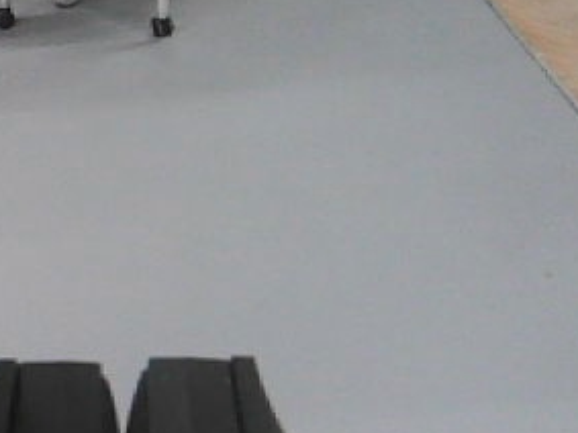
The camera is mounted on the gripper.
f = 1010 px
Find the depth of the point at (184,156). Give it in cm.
191.1 cm.

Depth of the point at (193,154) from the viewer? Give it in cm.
191.7 cm.

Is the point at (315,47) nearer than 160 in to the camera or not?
Yes.

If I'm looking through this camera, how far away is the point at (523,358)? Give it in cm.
143.7 cm.

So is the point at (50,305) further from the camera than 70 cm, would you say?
Yes.

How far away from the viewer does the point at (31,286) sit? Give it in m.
1.584 m.

